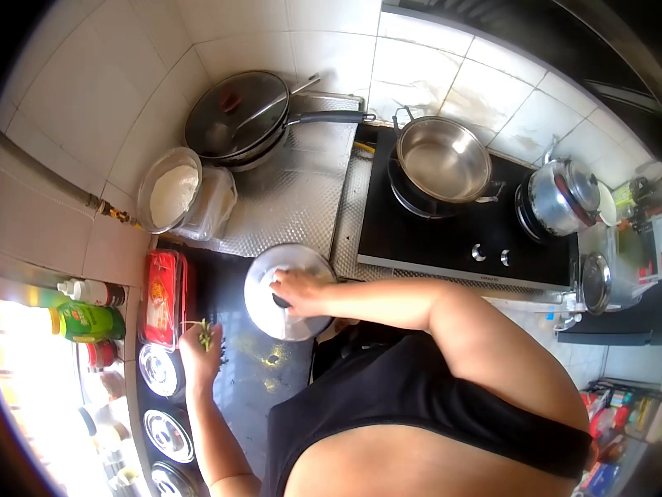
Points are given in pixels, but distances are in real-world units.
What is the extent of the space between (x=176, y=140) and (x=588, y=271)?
1.39 m

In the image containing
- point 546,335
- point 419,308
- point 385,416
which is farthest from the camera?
point 546,335

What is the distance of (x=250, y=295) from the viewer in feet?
1.75

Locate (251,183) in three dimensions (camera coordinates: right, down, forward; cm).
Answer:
(-23.3, -18.4, 69.2)

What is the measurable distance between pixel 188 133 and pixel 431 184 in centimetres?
63.2

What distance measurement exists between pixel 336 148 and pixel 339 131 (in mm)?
62

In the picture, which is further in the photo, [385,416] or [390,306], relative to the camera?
[390,306]

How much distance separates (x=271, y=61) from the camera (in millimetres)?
519

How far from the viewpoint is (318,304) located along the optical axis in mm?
433

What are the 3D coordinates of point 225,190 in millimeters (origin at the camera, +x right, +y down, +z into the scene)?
(-248, -132, 547)

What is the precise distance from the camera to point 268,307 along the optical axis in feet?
1.77

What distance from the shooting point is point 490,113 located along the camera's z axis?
1.717 feet

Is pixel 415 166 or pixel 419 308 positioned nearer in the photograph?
pixel 419 308

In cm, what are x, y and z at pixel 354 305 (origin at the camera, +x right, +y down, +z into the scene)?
(3.6, 9.1, 39.7)

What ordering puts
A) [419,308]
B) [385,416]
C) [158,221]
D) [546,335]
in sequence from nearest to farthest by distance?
[385,416], [419,308], [158,221], [546,335]

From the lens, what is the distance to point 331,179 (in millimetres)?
633

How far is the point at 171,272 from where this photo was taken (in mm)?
496

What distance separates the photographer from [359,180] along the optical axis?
77.1cm

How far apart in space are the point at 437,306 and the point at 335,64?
22.92 inches

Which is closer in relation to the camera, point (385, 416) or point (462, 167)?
point (385, 416)

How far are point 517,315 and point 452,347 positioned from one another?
1465mm

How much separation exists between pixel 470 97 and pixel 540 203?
0.35m

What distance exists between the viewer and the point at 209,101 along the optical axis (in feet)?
1.78
